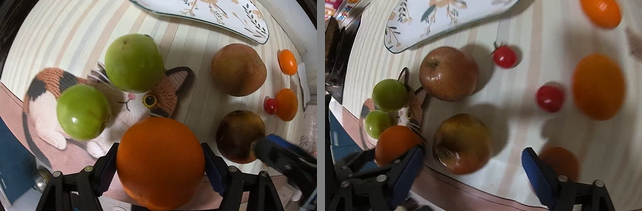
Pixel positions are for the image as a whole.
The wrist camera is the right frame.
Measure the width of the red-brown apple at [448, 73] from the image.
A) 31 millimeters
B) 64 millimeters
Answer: B
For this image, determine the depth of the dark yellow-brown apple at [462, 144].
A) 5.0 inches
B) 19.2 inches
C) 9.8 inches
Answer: A
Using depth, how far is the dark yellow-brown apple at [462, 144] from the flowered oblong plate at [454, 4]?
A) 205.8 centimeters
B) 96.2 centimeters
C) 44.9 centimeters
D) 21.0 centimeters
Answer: D
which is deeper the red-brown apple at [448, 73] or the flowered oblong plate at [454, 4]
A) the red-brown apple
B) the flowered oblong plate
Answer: B
